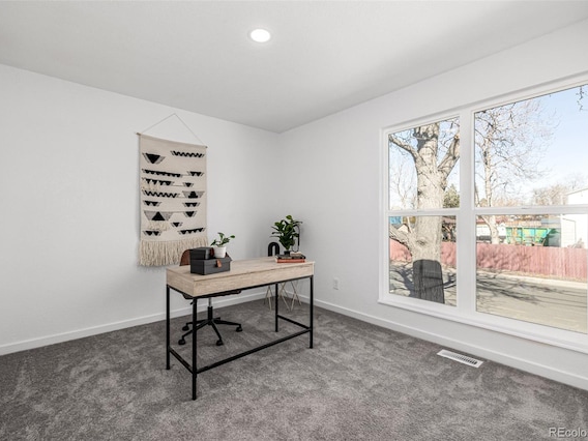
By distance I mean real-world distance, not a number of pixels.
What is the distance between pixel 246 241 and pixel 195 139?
1593mm

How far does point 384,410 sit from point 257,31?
273cm

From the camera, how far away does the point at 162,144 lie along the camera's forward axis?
3.47 metres

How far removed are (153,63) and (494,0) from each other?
103 inches

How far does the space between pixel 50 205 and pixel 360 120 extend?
3.41 m

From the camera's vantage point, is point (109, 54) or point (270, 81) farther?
point (270, 81)

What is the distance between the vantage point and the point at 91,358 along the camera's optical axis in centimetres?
248

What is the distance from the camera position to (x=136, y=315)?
329cm

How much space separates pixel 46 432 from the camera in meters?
1.62

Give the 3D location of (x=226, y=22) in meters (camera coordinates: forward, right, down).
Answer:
(2.07, -0.48, -1.40)

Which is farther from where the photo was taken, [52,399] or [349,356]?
[349,356]

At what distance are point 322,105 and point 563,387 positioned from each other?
3.34 m

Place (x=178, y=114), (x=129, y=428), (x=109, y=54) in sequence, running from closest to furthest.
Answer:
(x=129, y=428), (x=109, y=54), (x=178, y=114)

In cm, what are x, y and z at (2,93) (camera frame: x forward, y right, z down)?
(256, -259, -113)

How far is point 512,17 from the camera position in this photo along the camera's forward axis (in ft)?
6.85

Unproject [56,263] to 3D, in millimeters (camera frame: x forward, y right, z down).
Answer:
(2804, -2306, 416)

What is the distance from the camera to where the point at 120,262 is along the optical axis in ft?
10.5

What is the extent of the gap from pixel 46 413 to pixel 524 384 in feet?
10.5

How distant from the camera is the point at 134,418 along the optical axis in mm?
1745

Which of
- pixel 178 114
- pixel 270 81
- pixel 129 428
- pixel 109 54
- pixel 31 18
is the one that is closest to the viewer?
pixel 129 428

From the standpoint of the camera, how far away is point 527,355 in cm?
239

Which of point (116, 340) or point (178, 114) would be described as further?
point (178, 114)

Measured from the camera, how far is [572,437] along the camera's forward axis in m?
1.69
